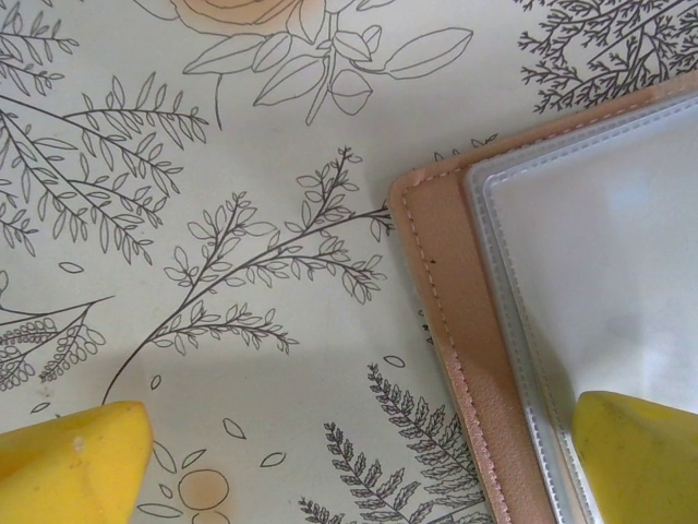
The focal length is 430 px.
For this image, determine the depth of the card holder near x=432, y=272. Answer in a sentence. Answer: That's 98 mm.
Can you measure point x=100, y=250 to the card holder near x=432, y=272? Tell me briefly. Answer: Looks like 78 mm.
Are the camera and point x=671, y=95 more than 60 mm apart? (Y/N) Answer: Y
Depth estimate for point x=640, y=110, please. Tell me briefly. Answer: Around 94 mm.
